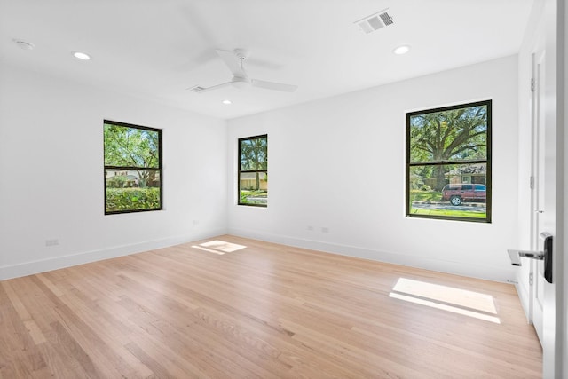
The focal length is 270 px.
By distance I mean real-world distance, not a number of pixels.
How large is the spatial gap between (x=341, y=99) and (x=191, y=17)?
2786 mm

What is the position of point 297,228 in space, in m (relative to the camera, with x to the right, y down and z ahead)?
(0.26, 0.74, 5.20)

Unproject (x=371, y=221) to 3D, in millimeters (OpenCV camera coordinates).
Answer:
(1365, 499, 4289)

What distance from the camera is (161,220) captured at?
5.18m

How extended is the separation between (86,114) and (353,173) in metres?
4.23

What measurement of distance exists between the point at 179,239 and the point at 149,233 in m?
0.61

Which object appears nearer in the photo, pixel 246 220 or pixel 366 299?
pixel 366 299

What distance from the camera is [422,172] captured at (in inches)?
156

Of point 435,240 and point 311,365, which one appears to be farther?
point 435,240

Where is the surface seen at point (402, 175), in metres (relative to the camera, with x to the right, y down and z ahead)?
(1.73, -0.21, 4.02)

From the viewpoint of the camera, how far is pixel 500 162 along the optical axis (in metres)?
3.30

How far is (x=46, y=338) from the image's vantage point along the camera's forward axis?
2.14 metres

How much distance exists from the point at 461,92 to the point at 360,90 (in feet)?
4.56

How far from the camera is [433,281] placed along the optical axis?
3340 millimetres

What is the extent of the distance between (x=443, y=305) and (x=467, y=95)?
2.59 meters

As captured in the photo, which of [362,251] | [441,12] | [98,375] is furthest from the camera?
[362,251]

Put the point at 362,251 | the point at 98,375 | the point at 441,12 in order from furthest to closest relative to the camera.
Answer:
the point at 362,251
the point at 441,12
the point at 98,375

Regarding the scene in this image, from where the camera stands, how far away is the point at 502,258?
10.9 ft

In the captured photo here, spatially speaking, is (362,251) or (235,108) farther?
(235,108)

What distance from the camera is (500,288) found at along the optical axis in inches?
123

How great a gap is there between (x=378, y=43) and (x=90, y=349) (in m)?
3.76

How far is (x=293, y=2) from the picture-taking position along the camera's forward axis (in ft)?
7.52

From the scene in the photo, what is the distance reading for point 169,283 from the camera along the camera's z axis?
3.30m
